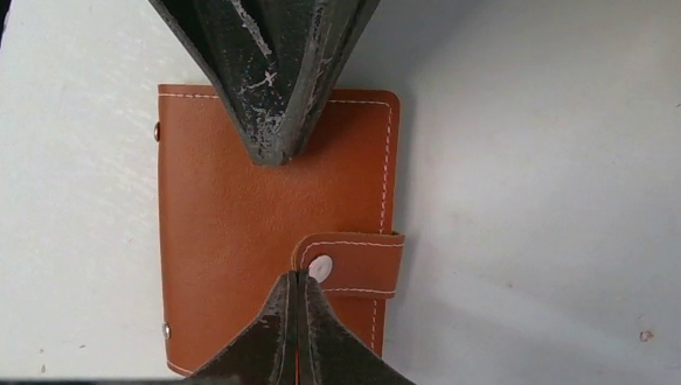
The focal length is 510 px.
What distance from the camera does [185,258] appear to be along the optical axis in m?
0.169

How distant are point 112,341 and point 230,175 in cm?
9.6

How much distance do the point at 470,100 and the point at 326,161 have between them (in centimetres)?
4.9

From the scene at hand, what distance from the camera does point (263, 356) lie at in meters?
0.084

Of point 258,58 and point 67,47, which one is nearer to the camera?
point 258,58

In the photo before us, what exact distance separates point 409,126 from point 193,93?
6.9cm

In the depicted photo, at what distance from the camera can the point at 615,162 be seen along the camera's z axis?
0.529 ft

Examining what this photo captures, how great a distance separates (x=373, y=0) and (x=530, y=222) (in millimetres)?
91

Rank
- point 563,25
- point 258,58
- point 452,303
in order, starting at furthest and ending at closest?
point 452,303
point 563,25
point 258,58

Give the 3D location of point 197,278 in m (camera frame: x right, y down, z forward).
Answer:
(-0.049, 0.030, 0.169)

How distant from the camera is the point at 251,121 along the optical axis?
0.463 ft

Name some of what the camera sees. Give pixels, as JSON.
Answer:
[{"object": "snap", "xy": [320, 267]}]

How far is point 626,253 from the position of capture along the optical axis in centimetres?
16.6

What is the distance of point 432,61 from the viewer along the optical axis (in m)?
0.162

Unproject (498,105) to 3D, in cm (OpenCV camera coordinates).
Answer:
(4.8, -2.7, 16.2)

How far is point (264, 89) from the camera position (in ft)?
0.431

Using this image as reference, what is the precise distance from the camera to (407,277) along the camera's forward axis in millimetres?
177

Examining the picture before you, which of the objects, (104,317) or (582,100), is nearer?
(582,100)
